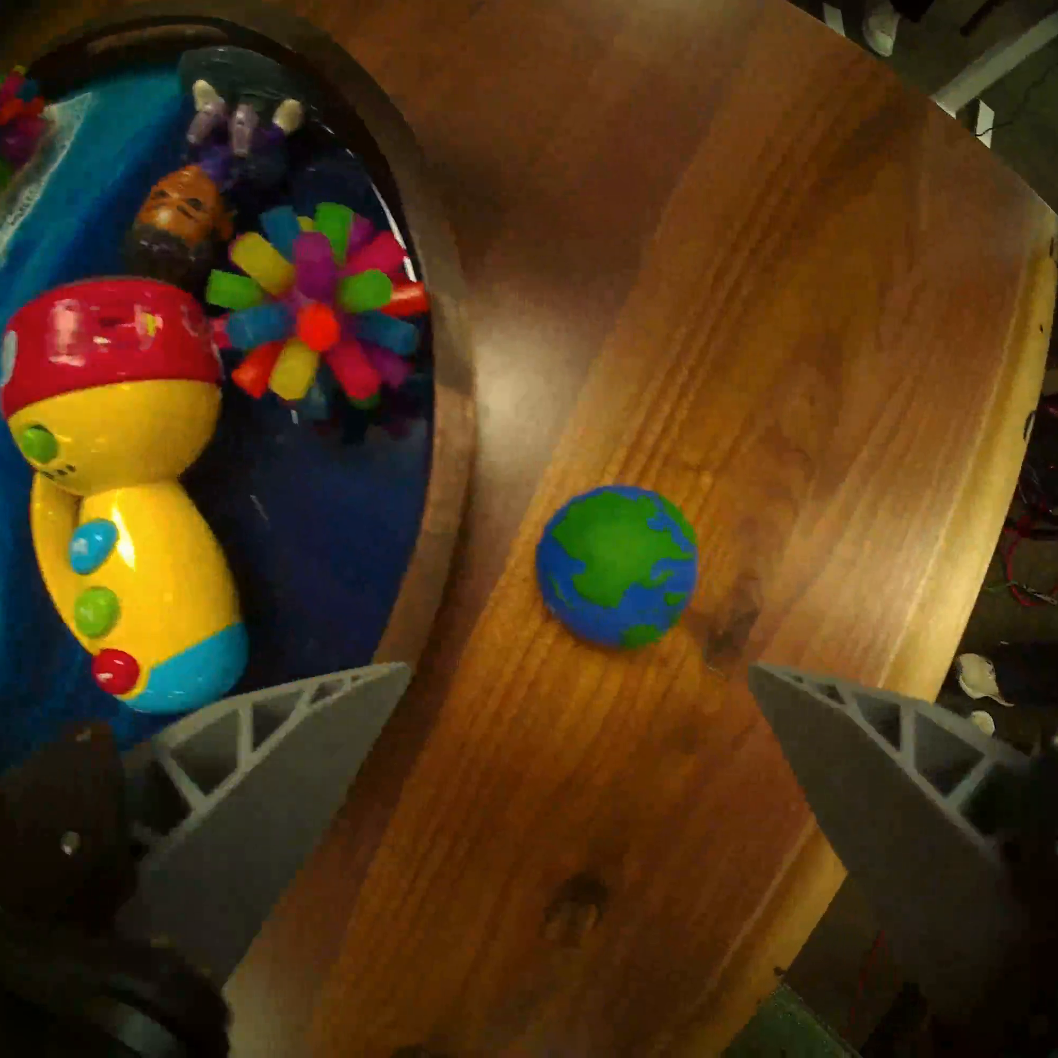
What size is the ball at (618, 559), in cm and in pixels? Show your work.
Real size ≈ 6.0 cm
Opposite edges: (580, 637), (653, 491)
Size in pixels = √((653 - 580)² + (637 - 491)²) = 163 px
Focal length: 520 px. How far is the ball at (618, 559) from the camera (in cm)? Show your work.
Distance = focal length · real size / size in pixels = 520 · 6.0 / 163 = 19.1 cm
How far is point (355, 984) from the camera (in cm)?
22.3
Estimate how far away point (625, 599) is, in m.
0.18
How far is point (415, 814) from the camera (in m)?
0.23
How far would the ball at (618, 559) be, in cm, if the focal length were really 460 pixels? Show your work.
Distance = focal length · real size / size in pixels = 460 · 6.0 / 163 = 16.9 cm
